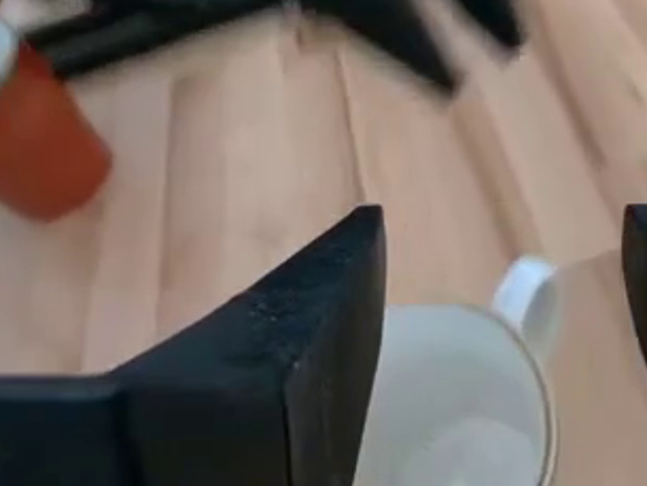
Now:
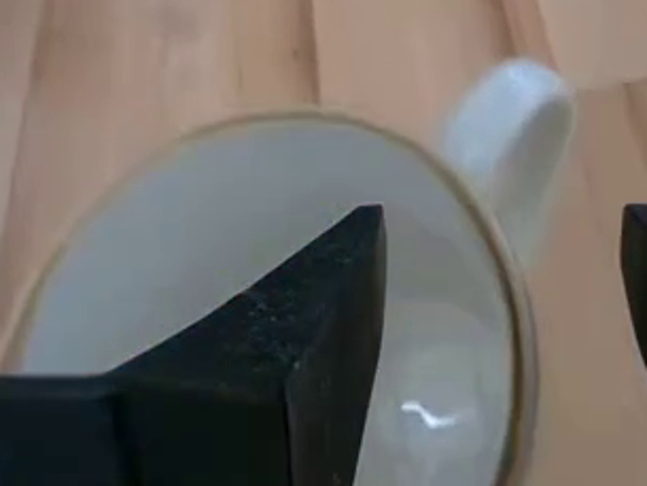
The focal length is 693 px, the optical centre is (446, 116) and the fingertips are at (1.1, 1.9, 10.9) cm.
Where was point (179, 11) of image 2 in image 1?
[271, 230]
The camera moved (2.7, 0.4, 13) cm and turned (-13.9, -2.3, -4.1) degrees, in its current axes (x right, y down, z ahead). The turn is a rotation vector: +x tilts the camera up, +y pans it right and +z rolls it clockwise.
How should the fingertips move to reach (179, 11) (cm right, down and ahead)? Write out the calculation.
Same point in image 1: (271, 230)
Lens distortion: small
Corrected for the turn = (271, 230) rotated by (13.9, 2.3, 4.1) degrees = (300, 49)
Shift in x = 300 − 179 = 121 px
Pixels from centre = 300 − 446 = -146 px
Depth = (focal length × move right − pixels from centre × move ahead) / shift = (693 × 2.7 − (-146) × 13) / 121 = (1871.1 − (-1898)) / 121 = 3769.1 / 121 = 31.1 cm
Right of the camera = (x − centre x) × depth / focal length = (179 − 446) × 31.1 / 693 = -12.0 cm
Down from the camera = (y − centre y) × depth / focal length = (11 − 116) × 31.1 / 693 = -4.7 cm
From the fingertips = (right, down, depth) − fingertips = (-12.0, -4.7, 31.1) − (1.1, 1.9, 10.9) = (-13.1, -6.6, 20.2) cm
Is that point where the fingertips would close? no
